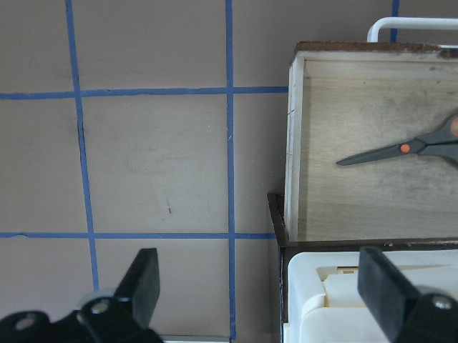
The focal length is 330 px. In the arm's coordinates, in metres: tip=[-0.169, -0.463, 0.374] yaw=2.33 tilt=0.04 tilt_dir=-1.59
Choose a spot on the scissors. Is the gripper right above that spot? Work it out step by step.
Scissors: pixel (441, 142)
Going straight down, the gripper lands at: (254, 152)
Offset right in the image ≈ 0.219 m
Offset up in the image ≈ 0.024 m
Image right, in the arm's axes = (cos(yaw), sin(yaw)) = (cos(2.33), sin(2.33)) = (-0.688, 0.725)
Image up, in the arm's axes = (-sin(yaw), cos(yaw)) = (-0.725, -0.688)
Move = offset right * image right + offset up * image up = 0.219 * (-0.688, 0.725) + 0.024 * (-0.725, -0.688) = (-0.168, 0.142) m
Target = tip + move = (-0.169, -0.463) + (-0.168, 0.142) = (-0.337, -0.321) m
Length of the move = sqrt((-0.168)^2 + 0.142^2) = 0.220 m
Lined up (within 0.02 m)? 0.220 >= 0.02, so no
